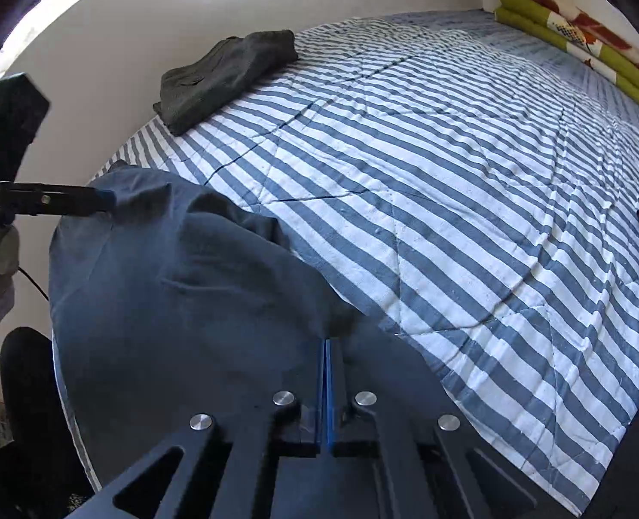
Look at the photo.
The striped bed at column 431, row 185 has a depth from the camera of 17.4 cm.
The dark blue pants at column 186, row 306 sits 16.0 cm from the camera.
In this image, the depth of the surface at column 516, row 120 is roughly 19.3 cm.
The range from the camera to the surface at column 139, row 129 is 44.9 cm.
Going straight from the dark blue pants at column 186, row 306 to the striped bed at column 431, row 185 covers 19.0 cm.
Relative to the camera, the surface at column 346, row 148 sits at a depth of 21.4 cm.
The distance from the camera to the surface at column 316, row 98 is 27.8 cm.
